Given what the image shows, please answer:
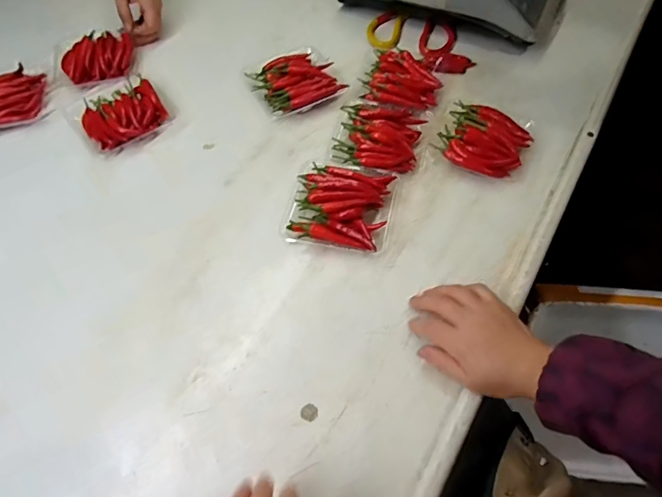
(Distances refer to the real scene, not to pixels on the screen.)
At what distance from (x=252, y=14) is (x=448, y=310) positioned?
67.4cm

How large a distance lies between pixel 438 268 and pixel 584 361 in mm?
194

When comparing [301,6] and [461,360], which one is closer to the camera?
[461,360]

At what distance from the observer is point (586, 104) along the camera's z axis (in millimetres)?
648

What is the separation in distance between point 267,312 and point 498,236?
29.3cm

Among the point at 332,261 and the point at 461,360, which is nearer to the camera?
the point at 461,360

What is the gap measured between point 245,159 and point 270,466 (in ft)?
1.283

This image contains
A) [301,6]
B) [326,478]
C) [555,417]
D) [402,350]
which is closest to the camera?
[555,417]

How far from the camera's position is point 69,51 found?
28.50 inches

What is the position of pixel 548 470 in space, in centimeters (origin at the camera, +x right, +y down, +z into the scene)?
(22.0, 22.3, 45.0)

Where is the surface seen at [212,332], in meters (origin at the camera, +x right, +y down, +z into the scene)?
(-0.126, 0.090, 0.487)

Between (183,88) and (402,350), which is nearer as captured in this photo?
(402,350)

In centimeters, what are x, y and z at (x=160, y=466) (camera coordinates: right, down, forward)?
(-15.6, 19.9, 42.0)

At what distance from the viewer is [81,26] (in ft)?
2.507

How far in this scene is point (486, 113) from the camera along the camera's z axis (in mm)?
618

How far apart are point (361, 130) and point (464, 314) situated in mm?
291

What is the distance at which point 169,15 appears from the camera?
0.852 metres

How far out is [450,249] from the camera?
1.768 ft

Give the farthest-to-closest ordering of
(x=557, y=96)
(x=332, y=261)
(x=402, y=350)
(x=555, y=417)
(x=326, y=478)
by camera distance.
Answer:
(x=557, y=96), (x=332, y=261), (x=402, y=350), (x=326, y=478), (x=555, y=417)

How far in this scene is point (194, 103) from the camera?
0.667m

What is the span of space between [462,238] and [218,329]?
30.3 centimetres

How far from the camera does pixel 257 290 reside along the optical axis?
1.664 ft

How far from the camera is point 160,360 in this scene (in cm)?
47.3
